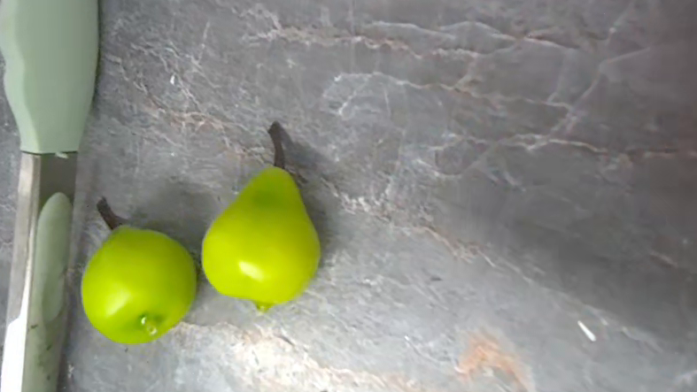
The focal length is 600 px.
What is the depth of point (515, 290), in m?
0.155
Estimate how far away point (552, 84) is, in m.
0.149
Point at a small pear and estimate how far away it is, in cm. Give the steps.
Location: (263, 241)
Edges: (234, 199), (320, 250)
Size in the image = sqrt((320 - 234)^2 + (250 - 199)^2) = 100 px
True size: about 2.6 cm
Distance = focal length * true size / size in the image = 600 * 2.6 / 100 = 15.6 cm
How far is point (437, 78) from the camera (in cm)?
15.9
